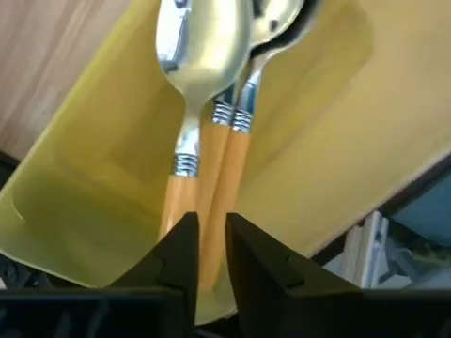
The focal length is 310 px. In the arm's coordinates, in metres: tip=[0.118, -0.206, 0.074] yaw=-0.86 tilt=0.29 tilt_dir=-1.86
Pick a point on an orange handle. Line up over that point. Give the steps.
Orange handle: pixel (180, 191)
Going straight down, the gripper lands at: (200, 186)
Offset right in the image ≈ -0.008 m
Offset up in the image ≈ -0.001 m
Image right, in the arm's axes = (cos(yaw), sin(yaw)) = (cos(-0.86), sin(-0.86)) = (0.652, -0.758)
Image up, in the arm's axes = (-sin(yaw), cos(yaw)) = (0.758, 0.652)
Move = offset right × image right + offset up × image up = -0.008 × (0.652, -0.758) + (-0.001) × (0.758, 0.652) = (-0.006, 0.005) m
Goal = tip + move = (0.118, -0.206) + (-0.006, 0.005) = (0.112, -0.201) m
Distance to move = √((-0.006)² + 0.005²) = 0.008 m
Lined up to begin with (within 0.02 m)? 0.008 < 0.02, so yes
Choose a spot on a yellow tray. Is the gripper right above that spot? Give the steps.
Yellow tray: pixel (72, 217)
Going straight down, the gripper lands at: (200, 186)
Offset right in the image ≈ -0.064 m
Offset up in the image ≈ -0.037 m
Image right, in the arm's axes = (cos(yaw), sin(yaw)) = (cos(-0.86), sin(-0.86)) = (0.652, -0.758)
Image up, in the arm's axes = (-sin(yaw), cos(yaw)) = (0.758, 0.652)
Move = offset right × image right + offset up × image up = -0.064 × (0.652, -0.758) + (-0.037) × (0.758, 0.652) = (-0.070, 0.024) m
Goal = tip + move = (0.118, -0.206) + (-0.070, 0.024) = (0.048, -0.182) m
Distance to move = √((-0.070)² + 0.024²) = 0.074 m
Lined up (within 0.02 m)? 0.074 ≥ 0.02, so no
